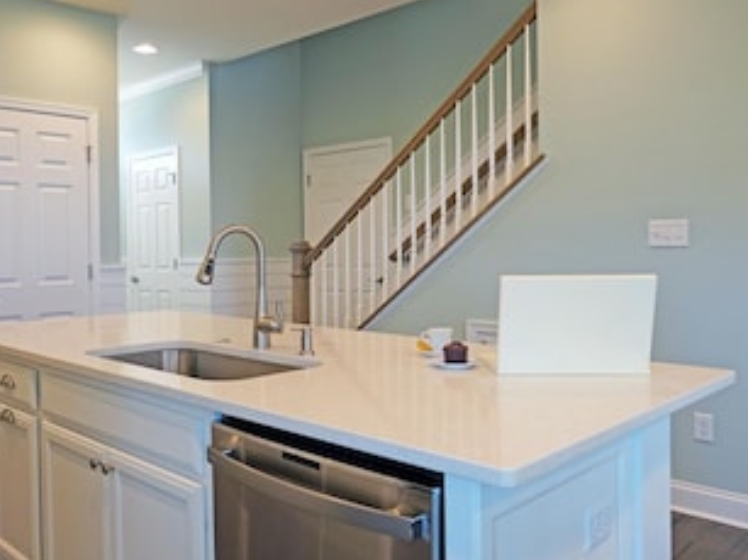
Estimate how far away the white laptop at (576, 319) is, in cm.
172.8
